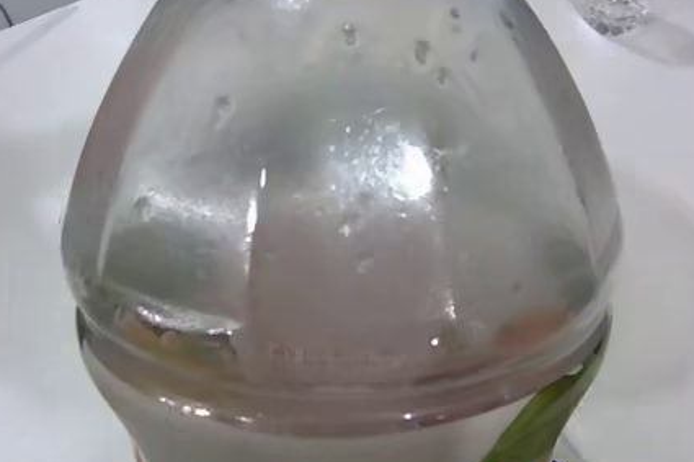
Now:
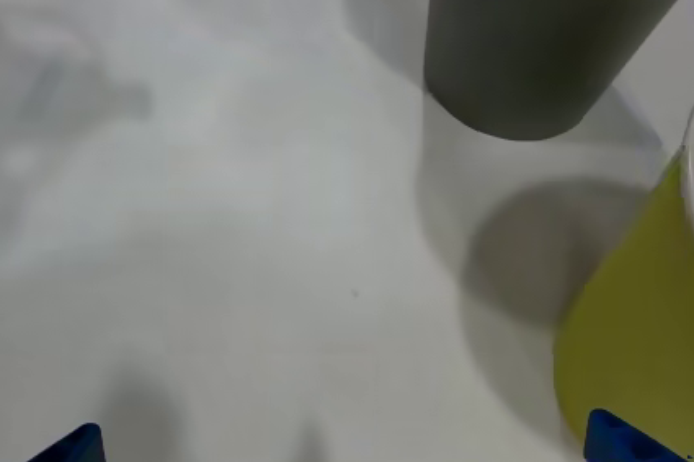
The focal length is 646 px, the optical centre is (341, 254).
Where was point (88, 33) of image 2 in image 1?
out of view
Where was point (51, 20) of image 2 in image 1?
out of view
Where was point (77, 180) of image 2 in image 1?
out of view
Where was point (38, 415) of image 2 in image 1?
out of view
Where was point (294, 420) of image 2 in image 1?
out of view
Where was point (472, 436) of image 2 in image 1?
out of view
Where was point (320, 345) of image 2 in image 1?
out of view
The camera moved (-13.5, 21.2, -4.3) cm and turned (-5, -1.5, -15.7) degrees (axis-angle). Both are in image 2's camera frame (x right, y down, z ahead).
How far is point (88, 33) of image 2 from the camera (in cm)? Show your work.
Same point in image 1: out of view, so can't triangulate
Depth by eye: about 55.5 cm
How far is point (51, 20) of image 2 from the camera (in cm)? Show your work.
Same point in image 1: out of view, so can't triangulate
Depth by eye: about 55.8 cm
